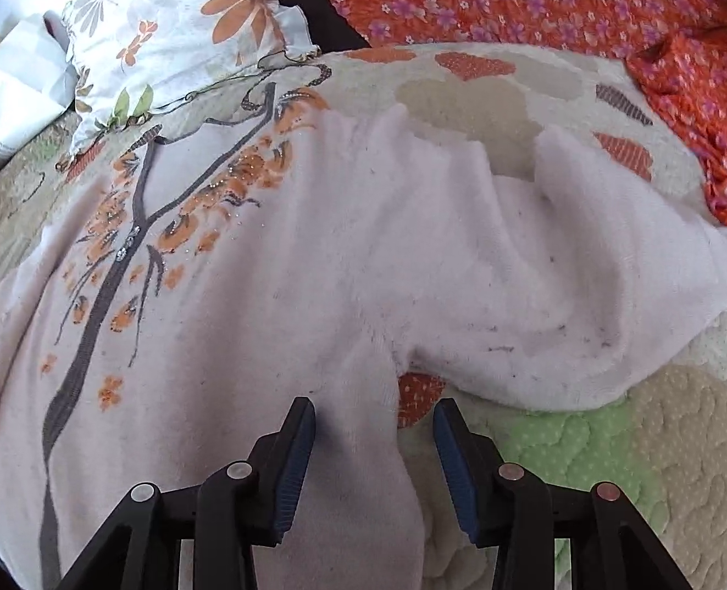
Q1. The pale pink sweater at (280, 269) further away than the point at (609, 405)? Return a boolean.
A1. True

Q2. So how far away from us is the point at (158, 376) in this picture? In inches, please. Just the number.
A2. 5.3

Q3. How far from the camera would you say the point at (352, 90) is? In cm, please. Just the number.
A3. 27.7

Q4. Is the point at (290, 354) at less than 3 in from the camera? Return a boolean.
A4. False

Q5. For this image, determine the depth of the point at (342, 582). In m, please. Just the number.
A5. 0.086

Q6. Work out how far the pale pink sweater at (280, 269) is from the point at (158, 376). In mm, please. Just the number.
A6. 79

